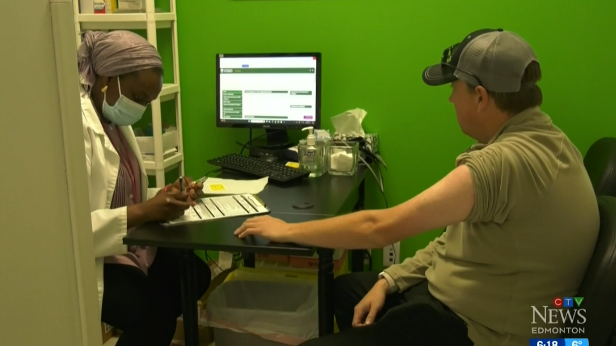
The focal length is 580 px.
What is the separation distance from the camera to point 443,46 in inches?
100.0

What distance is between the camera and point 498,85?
1467 mm

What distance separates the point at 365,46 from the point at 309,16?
29 centimetres

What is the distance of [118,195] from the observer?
6.50ft

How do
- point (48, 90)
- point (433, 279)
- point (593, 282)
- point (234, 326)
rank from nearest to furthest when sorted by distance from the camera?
1. point (48, 90)
2. point (593, 282)
3. point (433, 279)
4. point (234, 326)

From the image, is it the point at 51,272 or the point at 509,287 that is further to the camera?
the point at 509,287

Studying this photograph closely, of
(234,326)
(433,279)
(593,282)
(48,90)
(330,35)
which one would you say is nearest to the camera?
(48,90)

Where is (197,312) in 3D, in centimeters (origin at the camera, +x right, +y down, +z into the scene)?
(-37, 47, 193)

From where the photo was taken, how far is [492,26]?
249 centimetres

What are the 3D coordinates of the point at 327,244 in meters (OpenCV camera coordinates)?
(0.05, 0.19, 1.54)

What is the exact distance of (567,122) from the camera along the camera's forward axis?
8.12 feet

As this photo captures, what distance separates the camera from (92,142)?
184cm

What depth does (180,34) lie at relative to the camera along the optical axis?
2825mm

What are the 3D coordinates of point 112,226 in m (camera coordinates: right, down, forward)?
(-0.58, 0.16, 1.72)

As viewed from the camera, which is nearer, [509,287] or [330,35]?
[509,287]

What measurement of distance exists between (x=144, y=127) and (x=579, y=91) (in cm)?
196

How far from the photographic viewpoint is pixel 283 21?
270cm

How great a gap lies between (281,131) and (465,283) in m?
1.43

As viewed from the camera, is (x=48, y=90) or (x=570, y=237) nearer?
(x=48, y=90)

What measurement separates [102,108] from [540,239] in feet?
4.67

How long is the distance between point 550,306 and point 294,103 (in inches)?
59.5

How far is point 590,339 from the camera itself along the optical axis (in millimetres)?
1332

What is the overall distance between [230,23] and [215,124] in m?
0.49
